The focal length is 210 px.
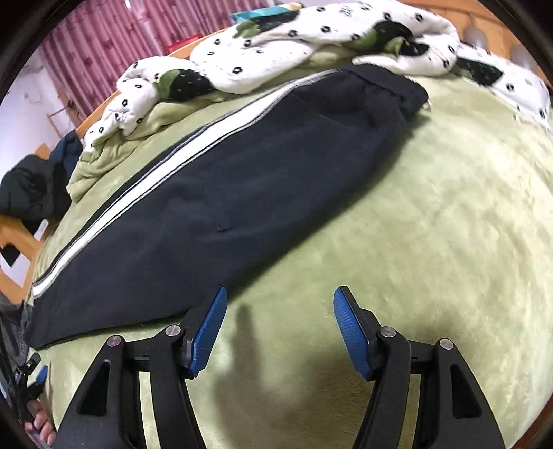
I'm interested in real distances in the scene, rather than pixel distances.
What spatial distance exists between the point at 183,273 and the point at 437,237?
0.178 meters

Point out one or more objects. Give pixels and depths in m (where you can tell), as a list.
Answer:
- pants [225, 193]: 0.159 m
- white flower-print quilt [276, 45]

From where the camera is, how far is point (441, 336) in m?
0.084

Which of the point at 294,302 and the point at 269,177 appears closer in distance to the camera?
the point at 294,302

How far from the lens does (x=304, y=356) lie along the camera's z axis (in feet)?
0.352

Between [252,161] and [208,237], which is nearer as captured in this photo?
[208,237]

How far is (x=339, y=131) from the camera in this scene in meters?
0.163

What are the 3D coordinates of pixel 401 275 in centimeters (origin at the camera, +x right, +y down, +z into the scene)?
(7.4, 2.5, 11.5)

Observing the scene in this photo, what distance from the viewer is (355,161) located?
0.149m

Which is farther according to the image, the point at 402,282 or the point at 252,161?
the point at 252,161

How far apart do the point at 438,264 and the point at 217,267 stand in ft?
0.477

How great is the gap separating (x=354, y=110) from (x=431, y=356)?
207mm

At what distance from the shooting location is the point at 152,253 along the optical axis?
14.6cm

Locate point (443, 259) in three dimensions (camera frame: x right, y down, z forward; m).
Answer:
(0.106, 0.016, 0.108)

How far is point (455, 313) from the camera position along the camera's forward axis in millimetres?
88

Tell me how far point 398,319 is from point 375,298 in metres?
0.019

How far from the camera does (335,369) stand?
0.321ft

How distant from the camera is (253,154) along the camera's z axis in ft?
0.554
